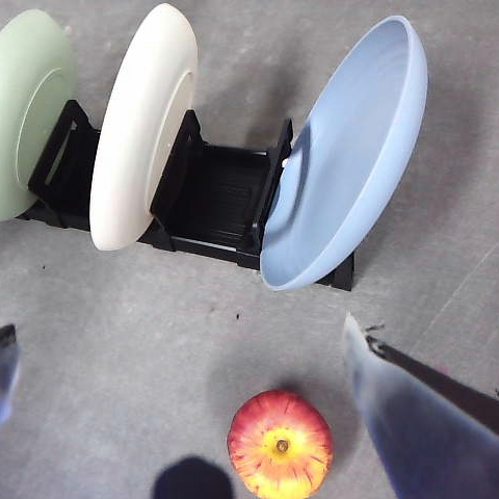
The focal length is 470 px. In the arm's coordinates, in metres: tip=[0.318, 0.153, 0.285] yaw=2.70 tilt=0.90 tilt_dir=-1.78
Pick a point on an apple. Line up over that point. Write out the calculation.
Apple: at (280, 446)
Spot straight below the gripper: (270, 431)
Gap right in the image ≈ 0.005 m
Gap up in the image ≈ -0.009 m
Image right, in the arm's axes = (cos(yaw), sin(yaw)) = (cos(2.70), sin(2.70)) = (-0.904, 0.427)
Image up, in the arm's axes = (-sin(yaw), cos(yaw)) = (-0.427, -0.904)
Move = gap right × image right + gap up × image up = 0.005 × (-0.904, 0.427) + (-0.009) × (-0.427, -0.904) = (-0.001, 0.010) m
New position = tip + move = (0.318, 0.153) + (-0.001, 0.010) = (0.317, 0.163) m
Distance to move = √((-0.001)² + 0.010²) = 0.010 m
Lined up to begin with (within 0.02 m)? 0.010 < 0.02, so yes
